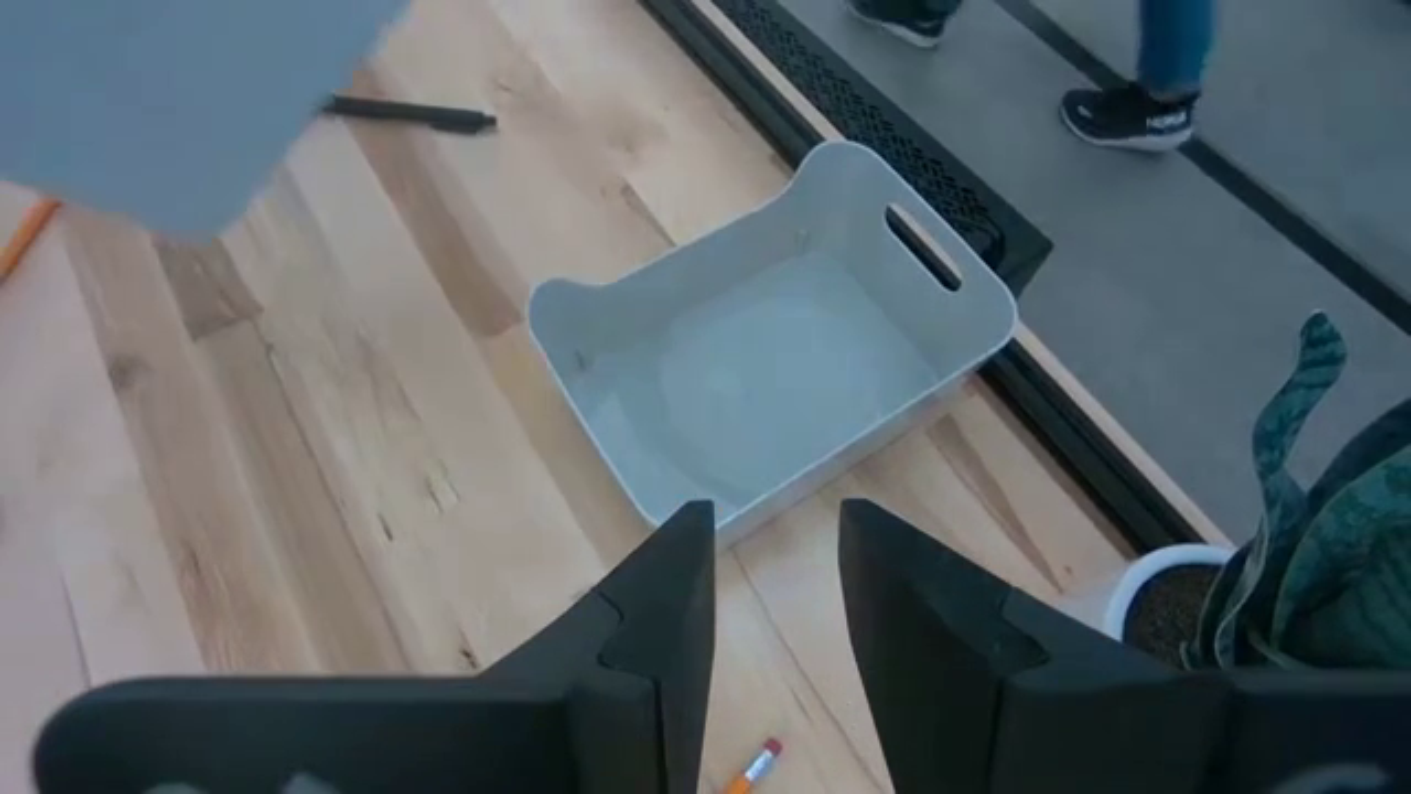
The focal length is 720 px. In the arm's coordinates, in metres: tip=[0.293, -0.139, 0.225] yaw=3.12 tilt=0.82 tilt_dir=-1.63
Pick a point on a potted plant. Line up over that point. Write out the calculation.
Potted plant: at (1295, 603)
Spot straight below the gripper: (706, 678)
Error right in the image ≈ 0.172 m
Error up in the image ≈ 0.010 m
Image right, in the arm's axes = (cos(yaw), sin(yaw)) = (cos(3.12), sin(3.12)) = (-1.000, 0.022)
Image up, in the arm's axes = (-sin(yaw), cos(yaw)) = (-0.022, -1.000)
Move = error right × image right + error up × image up = 0.172 × (-1.000, 0.022) + 0.010 × (-0.022, -1.000) = (-0.172, -0.006) m
New position = tip + move = (0.293, -0.139) + (-0.172, -0.006) = (0.121, -0.145) m
Distance to move = √((-0.172)² + (-0.006)²) = 0.172 m
Already lined up (within 0.02 m)? 0.172 ≥ 0.02, so no
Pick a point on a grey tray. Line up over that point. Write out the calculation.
Grey tray: at (761, 356)
Spot straight below the gripper: (706, 678)
Error right in the image ≈ 0.029 m
Error up in the image ≈ 0.168 m
Image right, in the arm's axes = (cos(yaw), sin(yaw)) = (cos(3.12), sin(3.12)) = (-1.000, 0.022)
Image up, in the arm's axes = (-sin(yaw), cos(yaw)) = (-0.022, -1.000)
Move = error right × image right + error up × image up = 0.029 × (-1.000, 0.022) + 0.168 × (-0.022, -1.000) = (-0.033, -0.167) m
New position = tip + move = (0.293, -0.139) + (-0.033, -0.167) = (0.260, -0.306) m
Distance to move = √((-0.033)² + (-0.167)²) = 0.170 m
Already lined up (within 0.02 m)? 0.170 ≥ 0.02, so no
